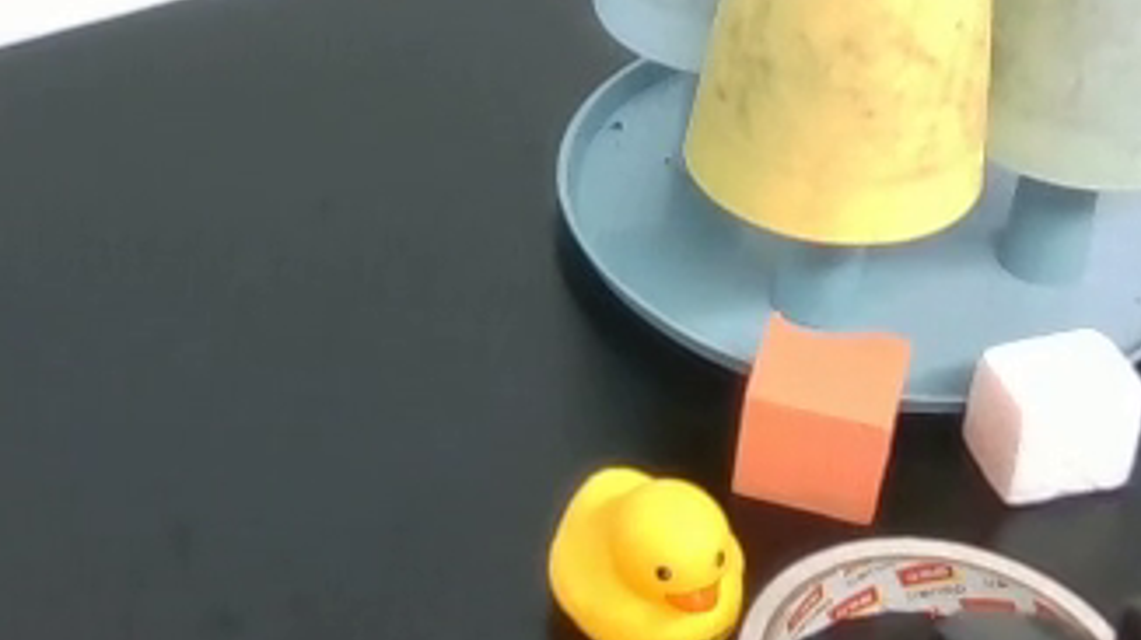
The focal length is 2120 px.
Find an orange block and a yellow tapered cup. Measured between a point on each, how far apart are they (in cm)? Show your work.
Orange block: at (820, 400), depth ~ 55.2 cm
Yellow tapered cup: at (838, 131), depth ~ 56.1 cm
Difference across the image ~ 7.1 cm
Depth difference = 56.1 - 55.2 = 0.9 cm
Distance = sqrt(difference across the image**2 + depth difference**2) = sqrt(7.1**2 + 0.9**2) = 7.2 cm
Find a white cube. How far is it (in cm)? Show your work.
Pixel: (1055, 407)
Edges: (1043, 339), (1070, 494)
Apparent size = sqrt((1070 - 1043)**2 + (494 - 339)**2) = 157 px
Physical size ~ 4.2 cm
Depth = focal length * physical size / apparent size = 2120 * 4.2 / 157 = 56.7 cm
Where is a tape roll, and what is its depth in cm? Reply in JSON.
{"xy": [883, 575], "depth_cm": 53.1}
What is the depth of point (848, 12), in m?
0.547
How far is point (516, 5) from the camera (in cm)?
76.1
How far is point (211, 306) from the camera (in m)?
0.622
